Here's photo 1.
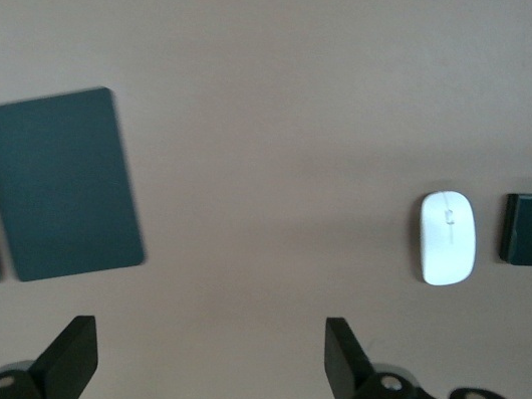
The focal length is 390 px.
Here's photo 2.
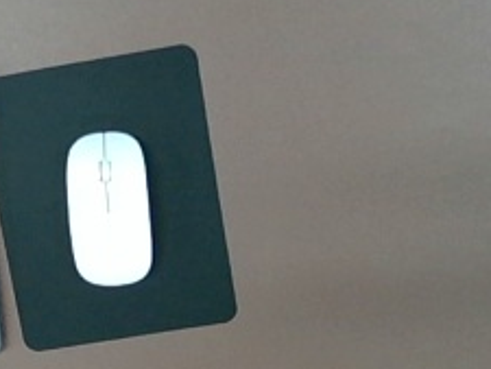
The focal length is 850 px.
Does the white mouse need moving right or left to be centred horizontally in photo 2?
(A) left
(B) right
B
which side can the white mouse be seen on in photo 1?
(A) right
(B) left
A
